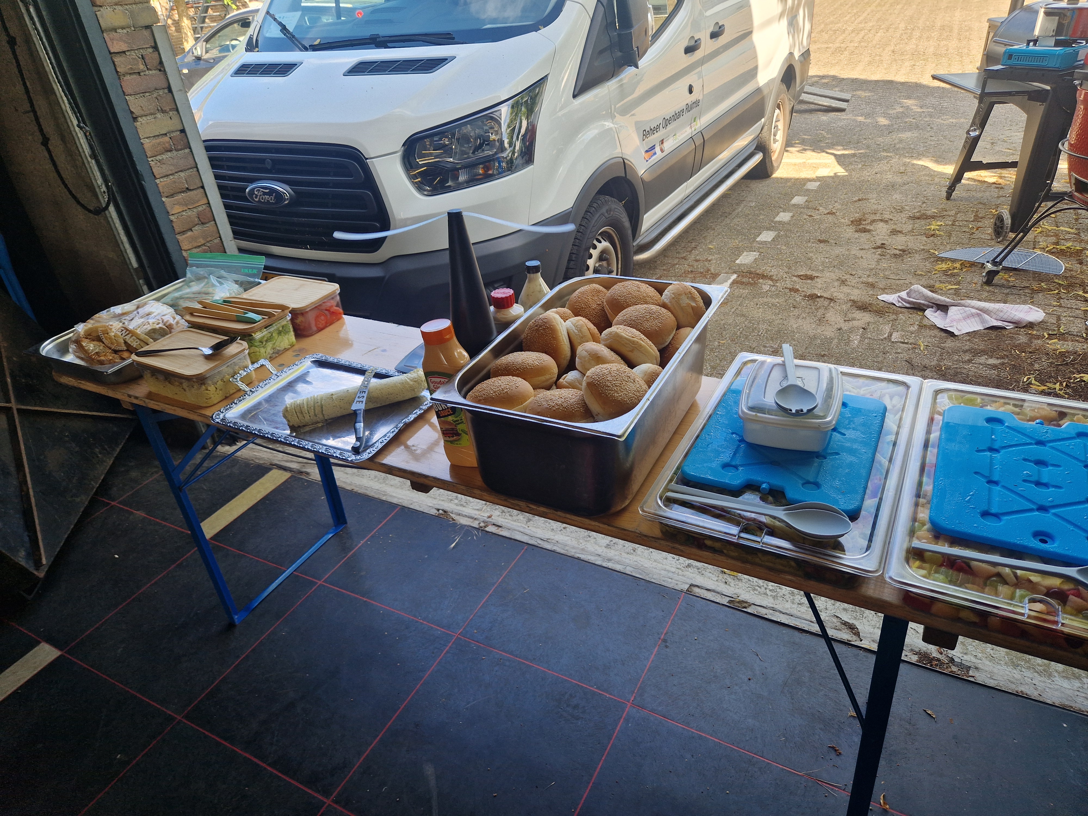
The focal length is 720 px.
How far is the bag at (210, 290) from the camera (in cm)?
196.5
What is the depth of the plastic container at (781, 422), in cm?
117.5
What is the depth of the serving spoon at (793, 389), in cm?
115.1
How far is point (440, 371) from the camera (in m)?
1.23
